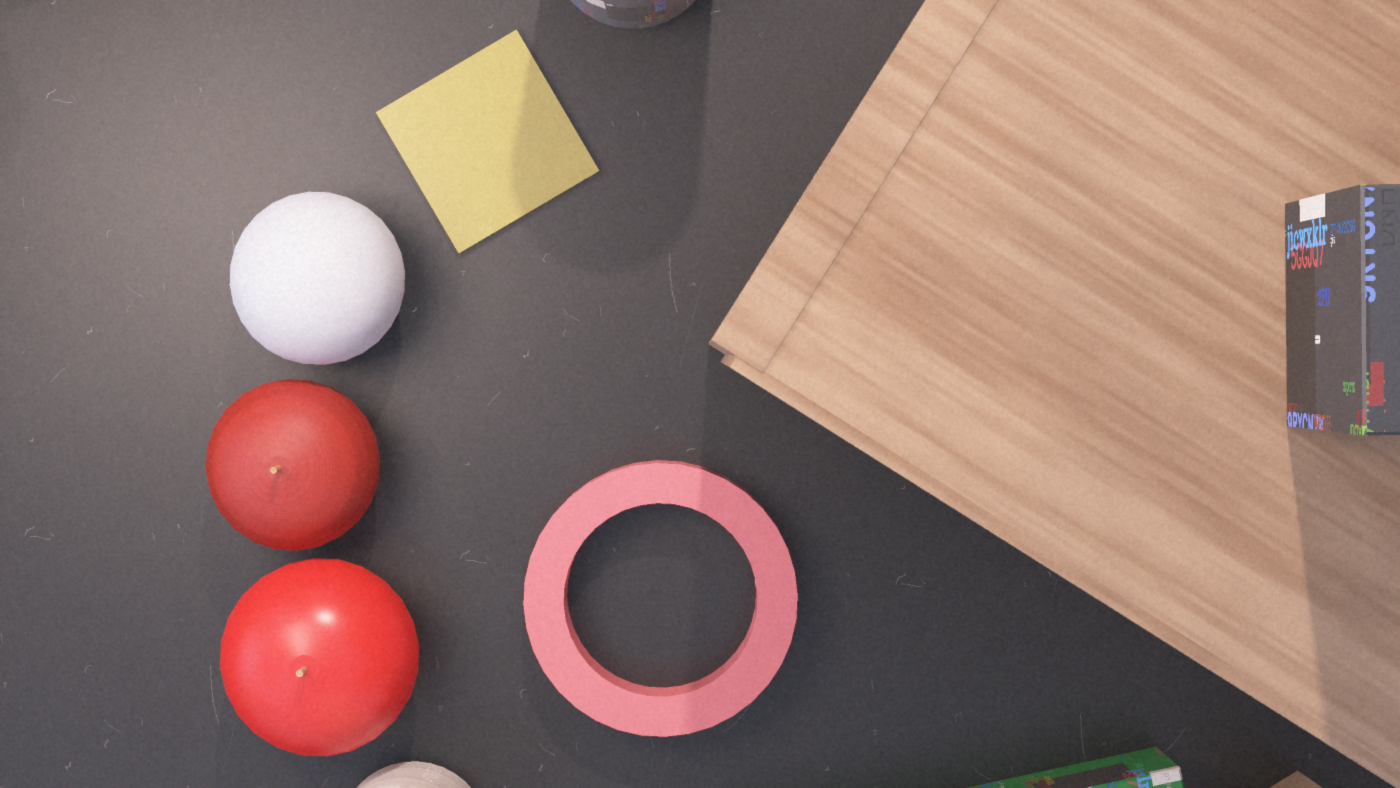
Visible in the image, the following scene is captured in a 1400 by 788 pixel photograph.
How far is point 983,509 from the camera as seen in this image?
0.597 meters

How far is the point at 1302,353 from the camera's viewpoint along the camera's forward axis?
0.580 m

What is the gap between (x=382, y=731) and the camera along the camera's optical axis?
0.869 meters

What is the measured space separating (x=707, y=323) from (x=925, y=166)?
1.040 feet

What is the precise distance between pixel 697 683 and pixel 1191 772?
0.202 meters

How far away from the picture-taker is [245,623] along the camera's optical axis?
0.849 m

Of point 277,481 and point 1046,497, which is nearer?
point 1046,497

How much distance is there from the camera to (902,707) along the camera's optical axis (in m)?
0.909

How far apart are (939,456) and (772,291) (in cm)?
6.2

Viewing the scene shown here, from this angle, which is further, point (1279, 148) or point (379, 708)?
point (379, 708)

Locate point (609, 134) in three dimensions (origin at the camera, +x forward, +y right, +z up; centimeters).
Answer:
(90.4, -3.6, 10.4)

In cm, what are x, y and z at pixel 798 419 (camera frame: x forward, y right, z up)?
(90.7, 4.0, -1.0)

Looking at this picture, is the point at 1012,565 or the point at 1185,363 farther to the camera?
the point at 1012,565

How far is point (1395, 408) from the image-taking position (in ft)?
1.729

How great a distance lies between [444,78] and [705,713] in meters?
0.272

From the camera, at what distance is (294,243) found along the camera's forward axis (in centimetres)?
84.1

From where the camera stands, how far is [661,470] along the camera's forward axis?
88.3 centimetres
